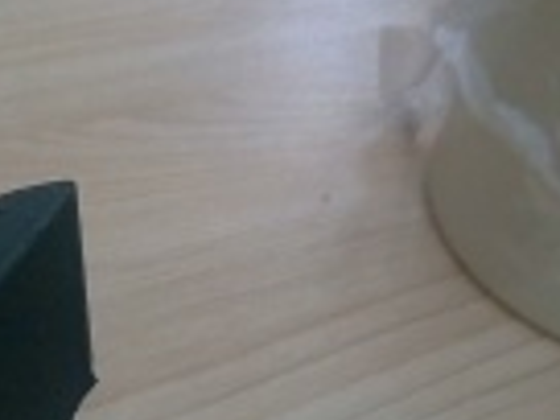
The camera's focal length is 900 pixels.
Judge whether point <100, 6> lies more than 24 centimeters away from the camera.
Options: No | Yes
Yes
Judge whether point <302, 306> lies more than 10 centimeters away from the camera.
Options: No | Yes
Yes
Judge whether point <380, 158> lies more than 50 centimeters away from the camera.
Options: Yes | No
No
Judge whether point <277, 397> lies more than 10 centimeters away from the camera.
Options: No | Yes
Yes
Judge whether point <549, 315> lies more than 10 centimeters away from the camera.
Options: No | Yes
Yes
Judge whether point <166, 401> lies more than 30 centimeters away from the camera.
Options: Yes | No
No
